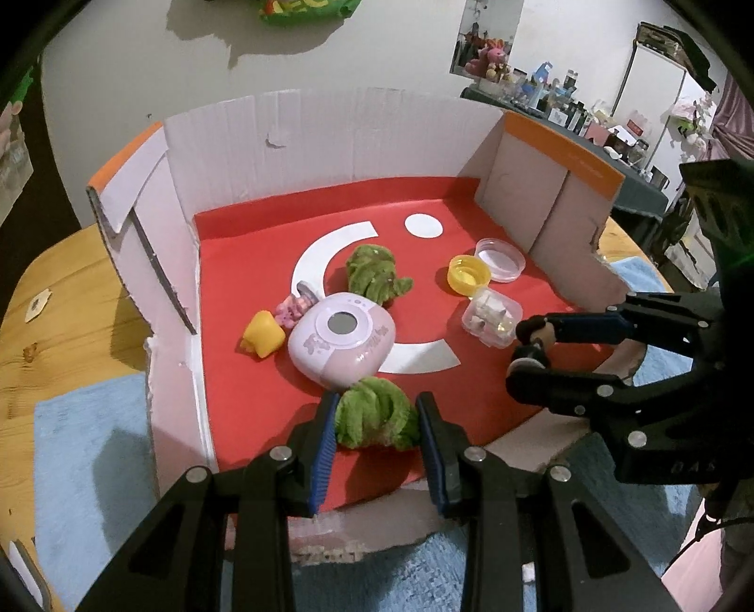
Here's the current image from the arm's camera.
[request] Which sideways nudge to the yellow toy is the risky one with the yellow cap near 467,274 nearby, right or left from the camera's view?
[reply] Right
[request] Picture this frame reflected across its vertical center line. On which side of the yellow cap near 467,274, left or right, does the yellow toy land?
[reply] Right
